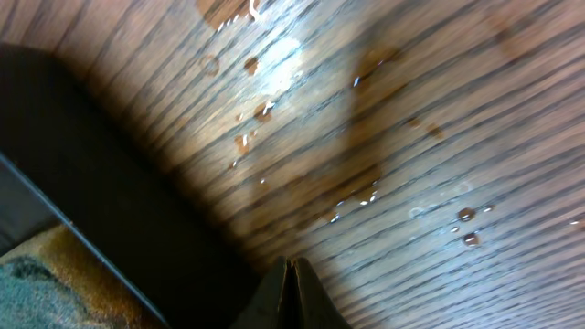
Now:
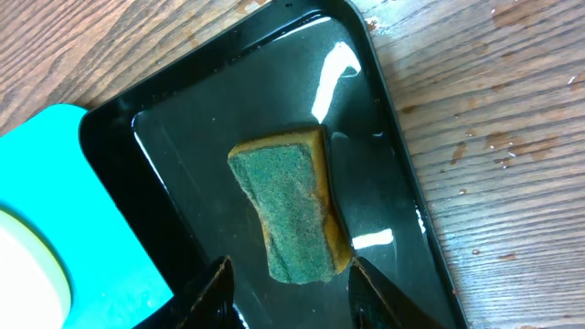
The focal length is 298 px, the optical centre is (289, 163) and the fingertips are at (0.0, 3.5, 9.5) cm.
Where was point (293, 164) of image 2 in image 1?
[23, 292]
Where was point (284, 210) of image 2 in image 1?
out of view
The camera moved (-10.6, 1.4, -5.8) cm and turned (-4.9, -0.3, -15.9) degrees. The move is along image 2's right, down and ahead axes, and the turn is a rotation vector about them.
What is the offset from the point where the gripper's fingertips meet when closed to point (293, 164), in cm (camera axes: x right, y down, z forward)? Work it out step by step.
Same point in image 1: (23, 292)
Lens distortion: small
With the camera's turn undone = (23, 292) rotated by (4.9, 0.3, 15.9) degrees = (11, 188)
Disparity in x = 11 - 293 = -282 px
Pixels from centre = 11 - 289 = -278 px
Depth = (focal length × move right - pixels from centre × move ahead) / disparity = (298 × (-10.6) - (-278) × (-5.8)) / (-282) = (-3158.8 - 1612.4) / (-282) = -4771.2 / (-282) = 16.9 cm
Right of the camera = (x - centre x) × depth / focal length = (293 - 289) × 16.9 / 298 = 0.2 cm
Down from the camera = (y - centre y) × depth / focal length = (164 - 163) × 16.9 / 298 = 0.1 cm
Offset = (right, down, depth) - fingertips = (0.2, 0.1, 16.9) - (0.0, 3.5, 9.5) = (0.2, -3.4, 7.4) cm
Between the fingers? no
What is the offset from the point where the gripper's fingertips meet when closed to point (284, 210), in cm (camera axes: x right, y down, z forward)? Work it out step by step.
Same point in image 1: out of view, so can't triangulate
Estimated depth ≈ 18.0 cm
Right of the camera = (x - centre x) × depth / focal length = (284 - 289) × 18.0 / 298 = -0.3 cm
Down from the camera = (y - centre y) × depth / focal length = (210 - 163) × 18.0 / 298 = 2.8 cm
Offset = (right, down, depth) - fingertips = (-0.3, 2.8, 18.0) - (0.0, 3.5, 9.5) = (-0.3, -0.7, 8.5) cm
Between the fingers? no
